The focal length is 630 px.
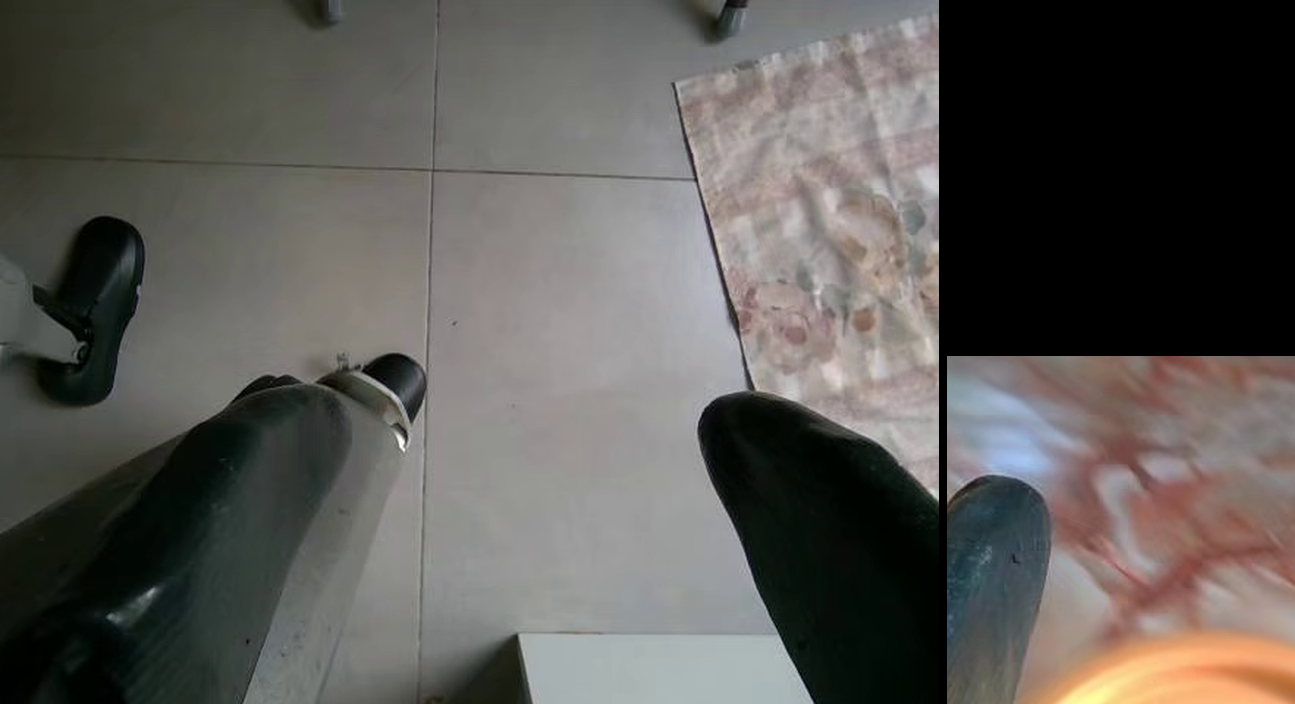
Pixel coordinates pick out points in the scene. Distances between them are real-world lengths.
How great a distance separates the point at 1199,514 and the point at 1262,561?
0.127ft

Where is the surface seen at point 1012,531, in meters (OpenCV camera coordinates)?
(-0.014, 0.000, 0.087)

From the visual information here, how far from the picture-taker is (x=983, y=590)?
0.243 feet

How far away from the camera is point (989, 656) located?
77 mm

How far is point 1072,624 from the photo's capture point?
24.4cm

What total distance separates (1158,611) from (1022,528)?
17.2 cm

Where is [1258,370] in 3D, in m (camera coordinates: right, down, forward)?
(0.102, -0.118, 0.448)

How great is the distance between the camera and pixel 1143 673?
17.3cm

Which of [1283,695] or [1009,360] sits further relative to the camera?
[1009,360]

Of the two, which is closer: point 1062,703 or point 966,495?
point 966,495

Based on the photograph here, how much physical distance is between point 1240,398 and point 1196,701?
0.906ft

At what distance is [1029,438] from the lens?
32.7 centimetres

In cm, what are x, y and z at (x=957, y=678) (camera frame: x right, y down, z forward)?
(-1.6, 1.5, 6.8)

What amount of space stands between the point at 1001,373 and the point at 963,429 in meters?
0.06

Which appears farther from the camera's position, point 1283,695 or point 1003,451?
point 1003,451

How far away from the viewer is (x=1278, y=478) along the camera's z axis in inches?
13.60

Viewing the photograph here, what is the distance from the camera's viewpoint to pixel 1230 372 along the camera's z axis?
17.17 inches

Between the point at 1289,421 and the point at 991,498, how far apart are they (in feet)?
1.11

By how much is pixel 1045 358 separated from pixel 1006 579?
33.3 centimetres

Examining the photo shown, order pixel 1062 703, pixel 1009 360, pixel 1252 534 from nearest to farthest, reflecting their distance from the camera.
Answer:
pixel 1062 703, pixel 1252 534, pixel 1009 360

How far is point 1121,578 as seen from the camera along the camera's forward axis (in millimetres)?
266

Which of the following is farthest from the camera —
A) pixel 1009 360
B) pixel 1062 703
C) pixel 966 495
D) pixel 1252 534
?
pixel 1009 360

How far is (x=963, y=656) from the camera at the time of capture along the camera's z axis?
6.9 cm
